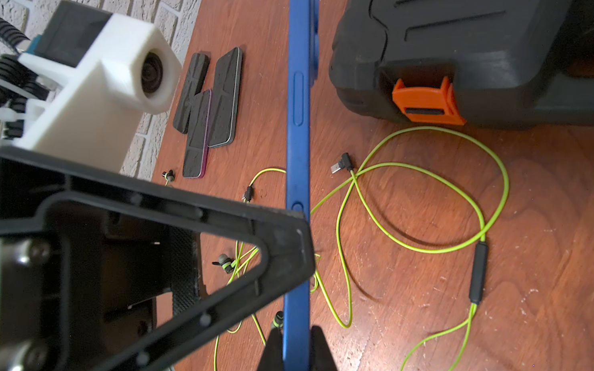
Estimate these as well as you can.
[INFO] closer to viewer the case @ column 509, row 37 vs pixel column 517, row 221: the case @ column 509, row 37
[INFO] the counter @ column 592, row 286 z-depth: 0.14 m
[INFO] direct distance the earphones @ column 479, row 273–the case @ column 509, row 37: 0.13 m
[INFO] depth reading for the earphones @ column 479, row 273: 0.17 m
